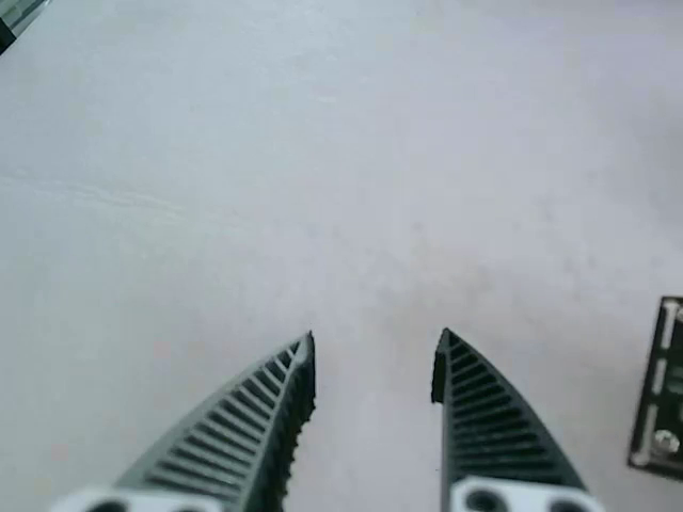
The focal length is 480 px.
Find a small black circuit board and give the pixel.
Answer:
(662, 386)

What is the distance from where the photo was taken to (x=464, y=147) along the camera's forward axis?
24.6 cm

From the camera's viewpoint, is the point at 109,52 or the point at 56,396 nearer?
the point at 56,396

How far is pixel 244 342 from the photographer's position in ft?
0.697

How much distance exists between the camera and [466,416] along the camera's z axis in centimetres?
10.1

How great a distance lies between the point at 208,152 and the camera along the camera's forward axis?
10.41 inches

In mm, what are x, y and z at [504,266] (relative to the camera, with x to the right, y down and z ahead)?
(77, 7, 214)

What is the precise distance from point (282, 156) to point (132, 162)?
0.084m

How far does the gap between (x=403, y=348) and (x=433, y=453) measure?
0.041 metres

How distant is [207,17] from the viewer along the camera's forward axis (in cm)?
31.5

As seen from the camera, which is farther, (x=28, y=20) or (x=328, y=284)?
(x=28, y=20)

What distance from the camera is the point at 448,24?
0.939 ft

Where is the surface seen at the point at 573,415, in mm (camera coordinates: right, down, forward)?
(92, 62, 184)

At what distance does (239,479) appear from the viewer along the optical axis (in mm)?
82

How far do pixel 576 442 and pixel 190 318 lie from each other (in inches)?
6.48

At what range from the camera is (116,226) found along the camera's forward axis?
249 millimetres

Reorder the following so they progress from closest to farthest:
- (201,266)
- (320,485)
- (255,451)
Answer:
(255,451) → (320,485) → (201,266)

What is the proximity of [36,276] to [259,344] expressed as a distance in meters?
0.121
